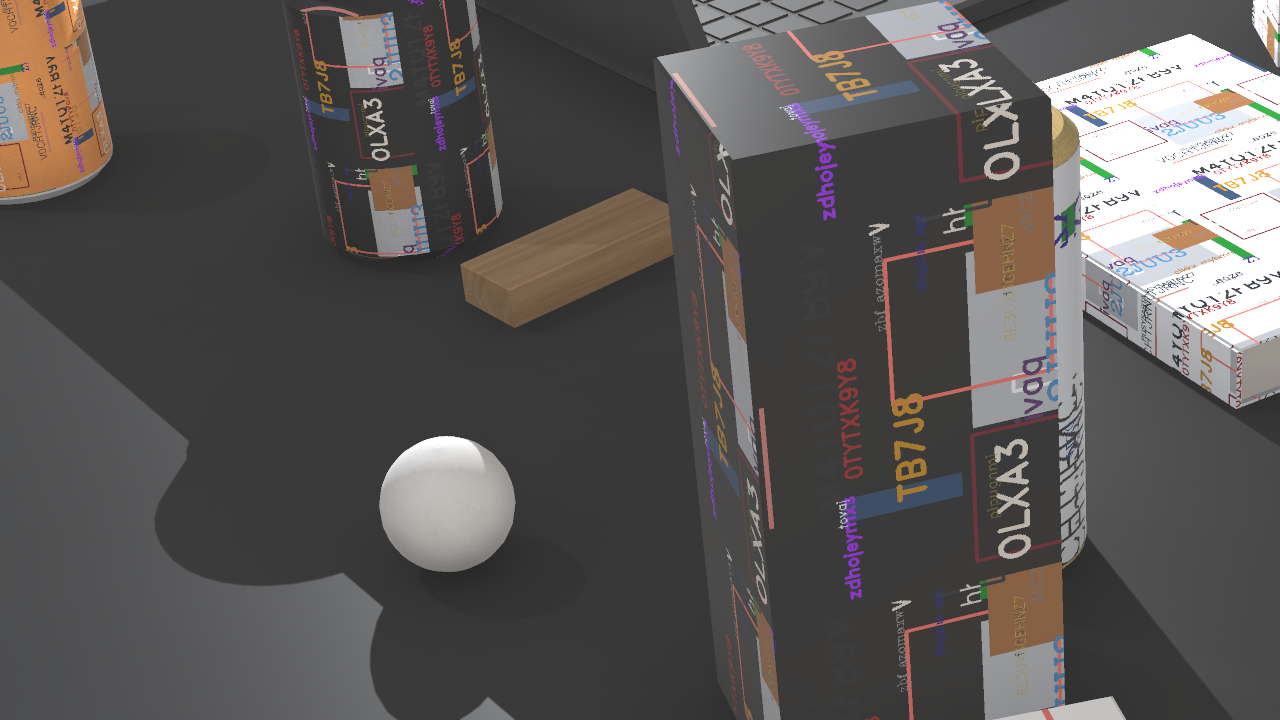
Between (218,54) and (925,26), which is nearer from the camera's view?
(925,26)

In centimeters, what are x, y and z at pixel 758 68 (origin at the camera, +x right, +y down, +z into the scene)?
(2.8, -6.8, 60.6)

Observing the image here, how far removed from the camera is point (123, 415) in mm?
871

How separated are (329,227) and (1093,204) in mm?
276

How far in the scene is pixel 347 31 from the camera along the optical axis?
89.8 cm

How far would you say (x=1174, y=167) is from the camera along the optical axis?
0.91 m

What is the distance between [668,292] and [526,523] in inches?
5.79

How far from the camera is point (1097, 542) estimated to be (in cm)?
75.0

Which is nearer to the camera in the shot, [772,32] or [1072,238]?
[1072,238]

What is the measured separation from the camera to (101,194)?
102.6cm

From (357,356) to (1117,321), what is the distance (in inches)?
10.08

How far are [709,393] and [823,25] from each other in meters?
0.09

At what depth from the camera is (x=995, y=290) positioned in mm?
597

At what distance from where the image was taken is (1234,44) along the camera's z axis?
1044 mm

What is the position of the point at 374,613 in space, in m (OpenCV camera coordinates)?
(-0.077, 0.074, 0.755)

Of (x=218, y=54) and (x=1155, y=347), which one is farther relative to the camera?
(x=218, y=54)

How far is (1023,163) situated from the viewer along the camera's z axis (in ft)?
1.91
